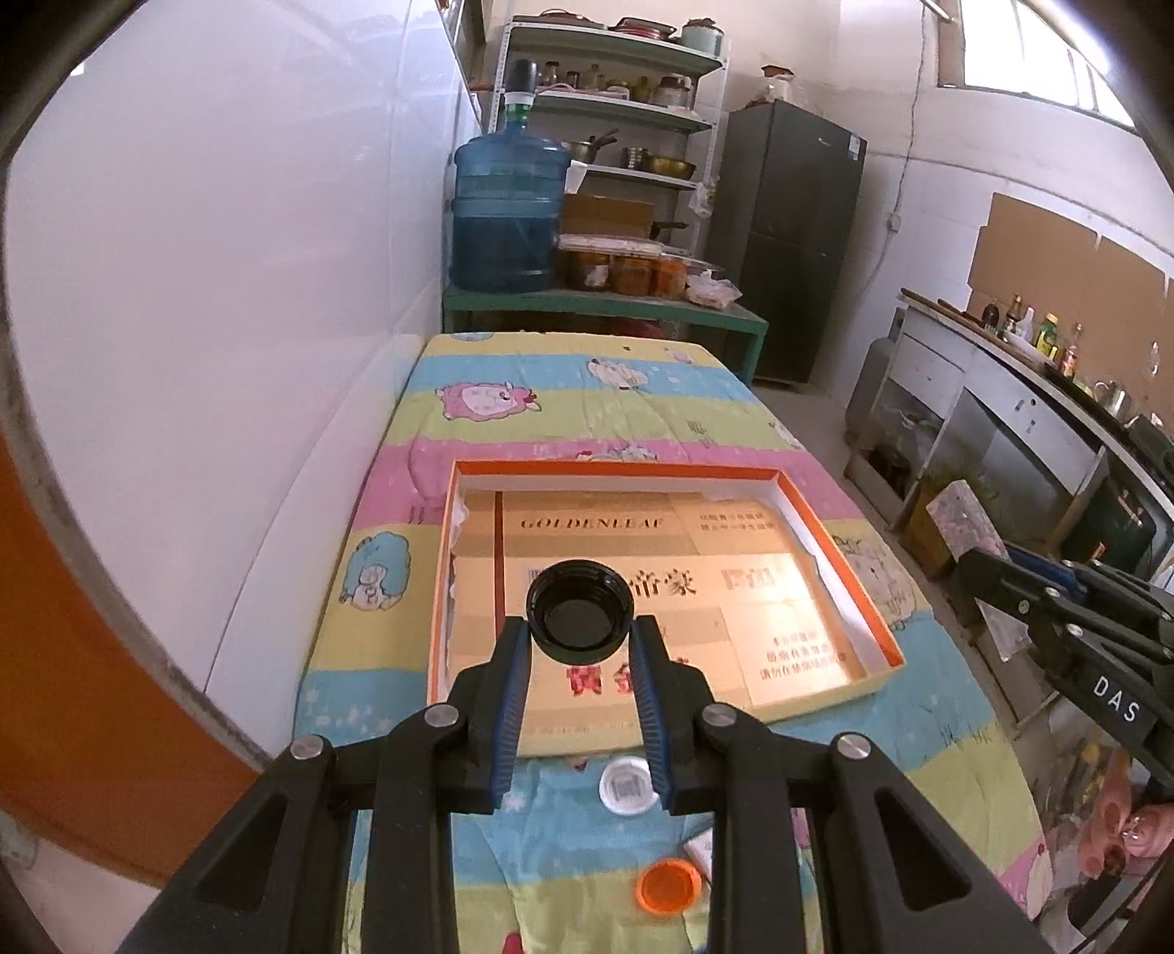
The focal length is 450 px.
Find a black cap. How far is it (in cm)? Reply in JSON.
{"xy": [580, 613], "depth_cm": 12.7}
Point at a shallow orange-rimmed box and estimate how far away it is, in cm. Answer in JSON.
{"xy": [837, 557], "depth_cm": 31.6}
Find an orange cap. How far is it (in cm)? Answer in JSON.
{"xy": [668, 887], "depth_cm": 15.7}
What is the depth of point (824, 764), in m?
0.065
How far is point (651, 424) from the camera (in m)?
0.503
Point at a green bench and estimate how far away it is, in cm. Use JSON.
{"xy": [608, 309], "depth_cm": 96.3}
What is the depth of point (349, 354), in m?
0.331
